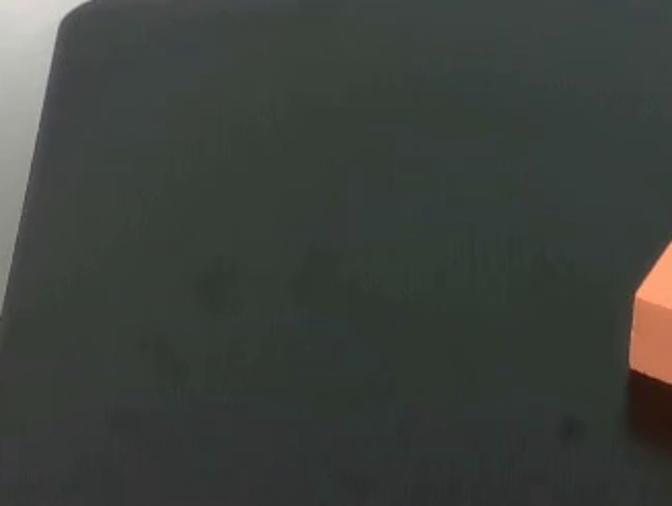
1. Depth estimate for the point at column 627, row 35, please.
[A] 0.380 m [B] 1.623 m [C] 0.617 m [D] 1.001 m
[C] 0.617 m
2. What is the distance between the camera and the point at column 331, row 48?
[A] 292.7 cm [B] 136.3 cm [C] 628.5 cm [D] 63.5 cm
[D] 63.5 cm
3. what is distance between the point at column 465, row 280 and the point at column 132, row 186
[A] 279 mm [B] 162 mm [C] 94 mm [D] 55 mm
[B] 162 mm
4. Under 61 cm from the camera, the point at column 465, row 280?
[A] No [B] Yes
[B] Yes
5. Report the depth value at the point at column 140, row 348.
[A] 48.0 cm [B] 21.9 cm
[A] 48.0 cm
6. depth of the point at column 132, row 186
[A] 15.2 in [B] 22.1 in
[B] 22.1 in
